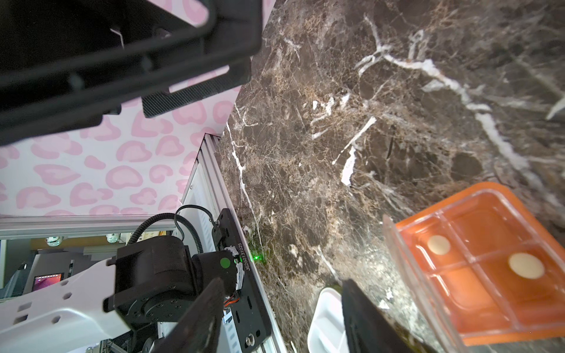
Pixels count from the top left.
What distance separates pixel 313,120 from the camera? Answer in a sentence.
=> The depth of pixel 313,120 is 9.1 in.
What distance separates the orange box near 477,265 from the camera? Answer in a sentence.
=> The depth of the orange box near 477,265 is 4.4 in.
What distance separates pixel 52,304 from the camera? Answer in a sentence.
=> The depth of pixel 52,304 is 7.3 in.
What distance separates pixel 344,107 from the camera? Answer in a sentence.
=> The depth of pixel 344,107 is 7.9 in.
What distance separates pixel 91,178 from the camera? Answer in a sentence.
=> The depth of pixel 91,178 is 17.4 in.
